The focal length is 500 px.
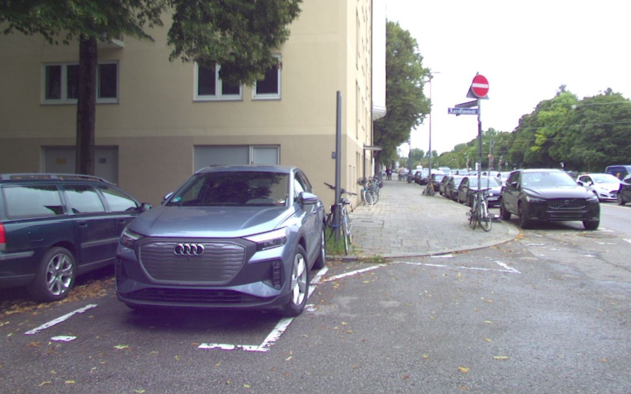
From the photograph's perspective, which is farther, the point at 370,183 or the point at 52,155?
the point at 370,183

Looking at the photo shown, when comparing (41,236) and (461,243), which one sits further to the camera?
(461,243)

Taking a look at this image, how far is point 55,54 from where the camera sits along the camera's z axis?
16.3 m

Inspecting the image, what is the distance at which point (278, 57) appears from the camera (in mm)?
10546

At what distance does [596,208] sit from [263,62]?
9.02 m

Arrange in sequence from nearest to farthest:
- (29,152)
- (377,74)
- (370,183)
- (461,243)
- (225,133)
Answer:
(461,243)
(225,133)
(29,152)
(370,183)
(377,74)

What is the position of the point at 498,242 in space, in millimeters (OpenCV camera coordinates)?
(3901, 921, 10769)

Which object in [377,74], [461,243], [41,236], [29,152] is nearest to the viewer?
[41,236]

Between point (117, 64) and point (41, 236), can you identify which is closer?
point (41, 236)

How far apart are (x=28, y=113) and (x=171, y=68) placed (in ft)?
17.5

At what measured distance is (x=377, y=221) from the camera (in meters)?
13.4

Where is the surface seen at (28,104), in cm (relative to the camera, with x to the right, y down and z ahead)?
(-983, -307, 1654)

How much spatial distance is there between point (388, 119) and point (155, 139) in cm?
3839

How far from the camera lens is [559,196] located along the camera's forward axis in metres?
13.0

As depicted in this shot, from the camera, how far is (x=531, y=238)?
11530 mm

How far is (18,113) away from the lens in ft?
54.4

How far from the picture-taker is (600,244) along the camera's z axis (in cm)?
1029

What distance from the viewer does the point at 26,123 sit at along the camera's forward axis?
1654 cm

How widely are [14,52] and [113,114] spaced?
4.28 m

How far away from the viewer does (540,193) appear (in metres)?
13.2

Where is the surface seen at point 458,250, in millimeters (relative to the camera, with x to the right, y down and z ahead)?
(2716, 976, 9624)

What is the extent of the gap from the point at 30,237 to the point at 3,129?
45.6 feet

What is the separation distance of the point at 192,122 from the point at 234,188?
370 inches
